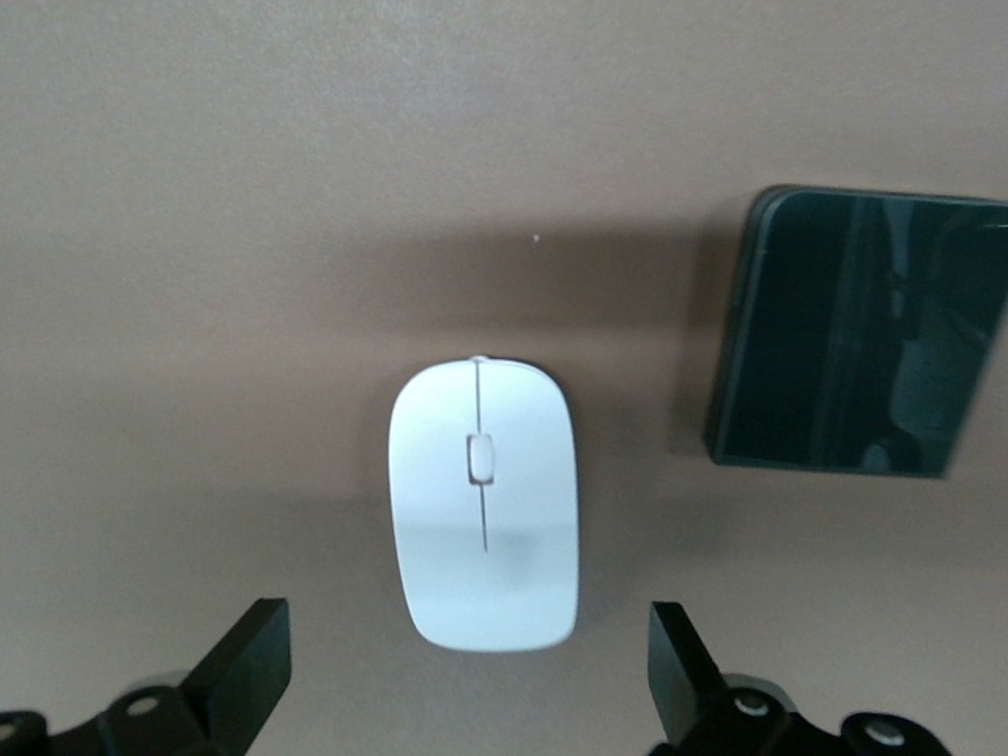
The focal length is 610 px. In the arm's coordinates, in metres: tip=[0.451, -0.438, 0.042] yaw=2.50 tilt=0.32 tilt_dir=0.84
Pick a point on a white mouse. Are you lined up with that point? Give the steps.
White mouse: at (482, 504)
Spot straight below the gripper: (480, 529)
Offset right in the picture ≈ 0.001 m
Offset up in the picture ≈ 0.010 m
Picture right, in the arm's axes = (cos(yaw), sin(yaw)) = (cos(2.50), sin(2.50)) = (-0.801, 0.598)
Picture up, in the arm's axes = (-sin(yaw), cos(yaw)) = (-0.598, -0.801)
Move = offset right · picture right + offset up · picture up = 0.001 · (-0.801, 0.598) + 0.010 · (-0.598, -0.801) = (-0.007, -0.007) m
Target = tip + move = (0.451, -0.438) + (-0.007, -0.007) = (0.444, -0.445) m
Distance to move = √((-0.007)² + (-0.007)²) = 0.010 m
Lined up (within 0.02 m)? 0.010 < 0.02, so yes
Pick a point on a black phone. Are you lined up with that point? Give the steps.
Black phone: at (857, 331)
Spot straight below the gripper: (480, 529)
Offset right in the picture ≈ 0.110 m
Offset up in the picture ≈ 0.066 m
Picture right, in the arm's axes = (cos(yaw), sin(yaw)) = (cos(2.50), sin(2.50)) = (-0.801, 0.598)
Picture up, in the arm's axes = (-sin(yaw), cos(yaw)) = (-0.598, -0.801)
Move = offset right · picture right + offset up · picture up = 0.110 · (-0.801, 0.598) + 0.066 · (-0.598, -0.801) = (-0.128, 0.013) m
Target = tip + move = (0.451, -0.438) + (-0.128, 0.013) = (0.323, -0.425) m
Distance to move = √((-0.128)² + 0.013²) = 0.129 m
Lined up (within 0.02 m)? 0.129 ≥ 0.02, so no
